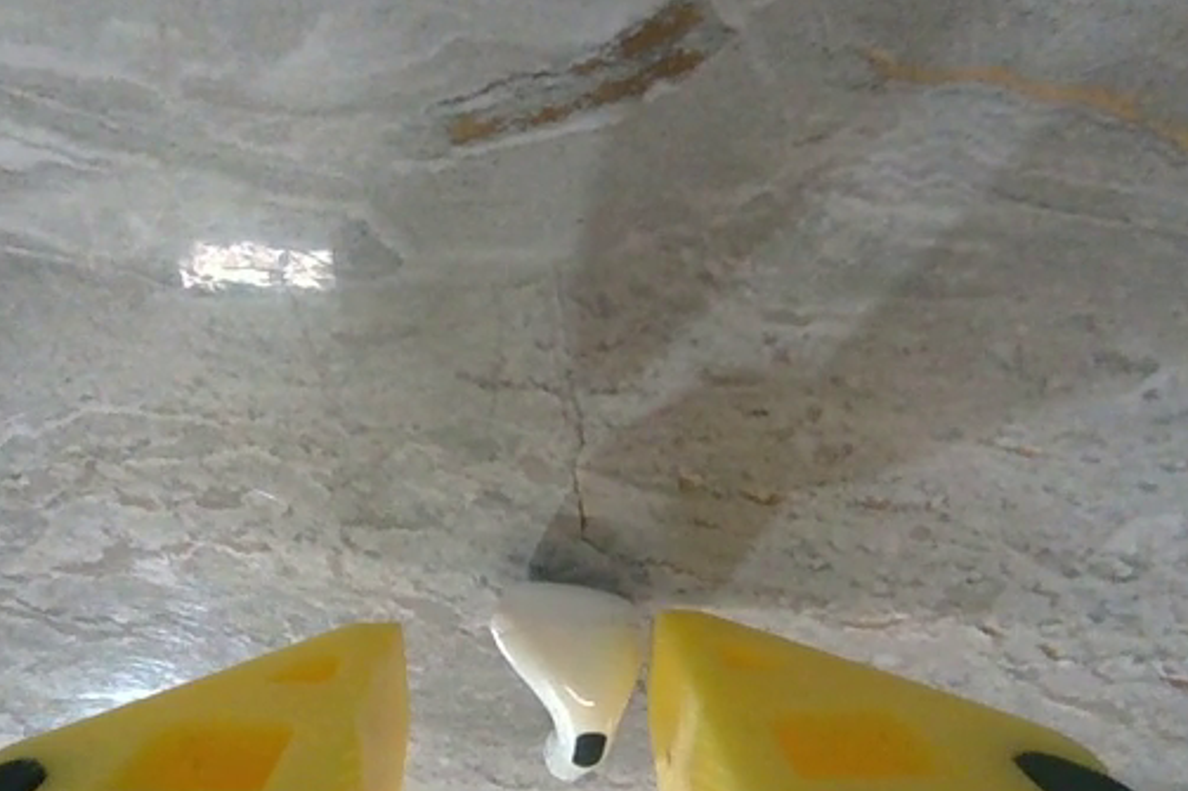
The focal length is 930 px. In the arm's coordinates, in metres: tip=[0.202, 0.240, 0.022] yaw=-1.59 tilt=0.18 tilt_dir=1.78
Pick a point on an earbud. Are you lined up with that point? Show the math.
Earbud: at (570, 641)
Going straight down, the gripper lands at: (536, 621)
Gap right in the picture ~ 0.004 m
Gap up in the picture ~ -0.001 m
Picture right, in the arm's axes = (cos(yaw), sin(yaw)) = (cos(-1.59), sin(-1.59)) = (-0.019, -1.000)
Picture up, in the arm's axes = (-sin(yaw), cos(yaw)) = (1.000, -0.019)
Move = gap right * picture right + gap up * picture up = 0.004 * (-0.019, -1.000) + (-0.001) * (1.000, -0.019) = (-0.001, -0.004) m
New position = tip + move = (0.202, 0.240) + (-0.001, -0.004) = (0.201, 0.236) m
Distance to move = sqrt((-0.001)**2 + (-0.004)**2) = 0.004 m
Lined up (within 0.02 m)? 0.004 < 0.02, so yes
